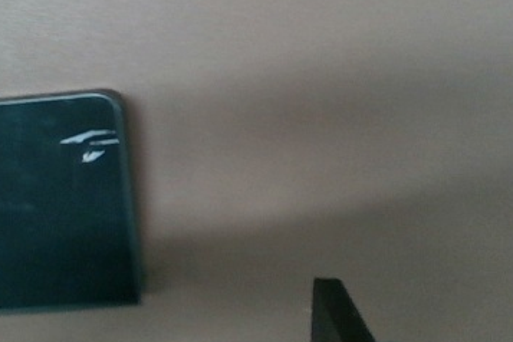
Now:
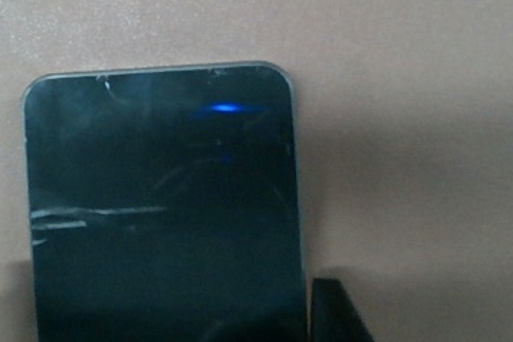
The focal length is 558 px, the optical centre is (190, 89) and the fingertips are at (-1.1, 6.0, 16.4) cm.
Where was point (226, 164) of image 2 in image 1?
[77, 165]
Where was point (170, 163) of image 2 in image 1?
[38, 166]
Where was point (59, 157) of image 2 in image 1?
out of view
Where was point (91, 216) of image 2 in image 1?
out of view
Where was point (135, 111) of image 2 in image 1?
[12, 131]
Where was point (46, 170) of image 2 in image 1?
out of view
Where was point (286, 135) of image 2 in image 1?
[115, 145]
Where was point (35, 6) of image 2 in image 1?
out of view
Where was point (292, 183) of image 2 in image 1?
[120, 179]
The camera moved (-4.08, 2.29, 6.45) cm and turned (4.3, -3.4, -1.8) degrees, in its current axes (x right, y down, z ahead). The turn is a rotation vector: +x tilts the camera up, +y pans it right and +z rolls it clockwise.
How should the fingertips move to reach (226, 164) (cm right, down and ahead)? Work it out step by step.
In image 1: (77, 165)
Lens distortion: small
Corrected for the turn = (77, 165) rotated by (-4.3, 3.4, 1.8) degrees = (107, 204)
Disparity in x = 107 − 226 = -119 px
Pixels from centre = 107 − 190 = -83 px
Depth = (focal length × move right − pixels from centre × move ahead) ÷ disparity = (558 × (-4.08) − (-83) × 6.45) ÷ (-119) = (-2276.64 − (-535.35)) ÷ (-119) = -1741.29 ÷ (-119) = 14.6 cm
Right of the camera = (x − centre x) × depth ÷ focal length = (226 − 190) × 14.6 ÷ 558 = 0.9 cm
Down from the camera = (y − centre y) × depth ÷ focal length = (164 − 89) × 14.6 ÷ 558 = 2.0 cm
Offset = (right, down, depth) − fingertips = (0.9, 2.0, 14.6) − (-1.1, 6.0, 16.4) = (2.0, -4.0, -1.8) cm
If I closed now, would that point be between the fingertips? no
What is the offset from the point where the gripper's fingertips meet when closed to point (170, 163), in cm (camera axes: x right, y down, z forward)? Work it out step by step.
In image 1: (38, 166)
Lens distortion: small
Corrected for the turn = (38, 166) rotated by (-4.3, 3.4, 1.8) degrees = (68, 203)
Disparity in x = 68 − 170 = -102 px
Pixels from centre = 68 − 190 = -122 px
Depth = (focal length × move right − pixels from centre × move ahead) ÷ disparity = (558 × (-4.08) − (-122) × 6.45) ÷ (-102) = (-2276.64 − (-786.9)) ÷ (-102) = -1489.74 ÷ (-102) = 14.6 cm
Right of the camera = (x − centre x) × depth ÷ focal length = (170 − 190) × 14.6 ÷ 558 = -0.5 cm
Down from the camera = (y − centre y) × depth ÷ focal length = (163 − 89) × 14.6 ÷ 558 = 1.9 cm
Offset = (right, down, depth) − fingertips = (-0.5, 1.9, 14.6) − (-1.1, 6.0, 16.4) = (0.6, -4.1, -1.8) cm
If I closed now, would that point be between the fingertips? no
